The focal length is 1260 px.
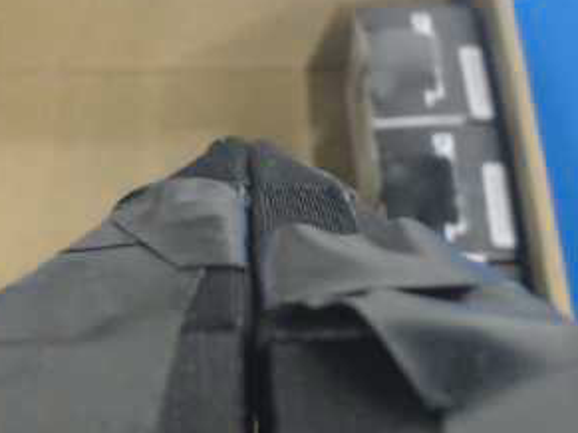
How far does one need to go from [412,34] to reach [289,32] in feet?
0.179

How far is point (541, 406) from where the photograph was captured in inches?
3.68

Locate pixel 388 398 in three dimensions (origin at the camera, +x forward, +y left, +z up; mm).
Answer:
(97, -7, -14)

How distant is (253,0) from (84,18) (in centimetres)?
6.4

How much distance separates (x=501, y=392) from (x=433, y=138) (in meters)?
0.337

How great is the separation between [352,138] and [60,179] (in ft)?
0.357

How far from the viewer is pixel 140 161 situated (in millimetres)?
467

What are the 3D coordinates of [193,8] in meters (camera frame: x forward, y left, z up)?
(0.470, 0.036, 0.078)

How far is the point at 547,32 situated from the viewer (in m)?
0.513

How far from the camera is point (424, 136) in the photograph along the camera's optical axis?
42.8 cm

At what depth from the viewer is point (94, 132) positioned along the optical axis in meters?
0.474

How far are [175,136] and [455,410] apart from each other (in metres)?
0.388

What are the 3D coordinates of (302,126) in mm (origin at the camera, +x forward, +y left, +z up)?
(480, -5, 34)

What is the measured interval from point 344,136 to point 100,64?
10.0 centimetres

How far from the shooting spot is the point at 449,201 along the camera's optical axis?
0.413 meters

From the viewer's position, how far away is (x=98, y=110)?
481 millimetres

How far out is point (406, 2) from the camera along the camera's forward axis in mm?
475

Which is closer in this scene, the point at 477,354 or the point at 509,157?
the point at 477,354

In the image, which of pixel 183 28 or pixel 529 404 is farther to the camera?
pixel 183 28

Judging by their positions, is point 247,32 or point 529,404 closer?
point 529,404

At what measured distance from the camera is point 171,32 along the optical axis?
1.576ft
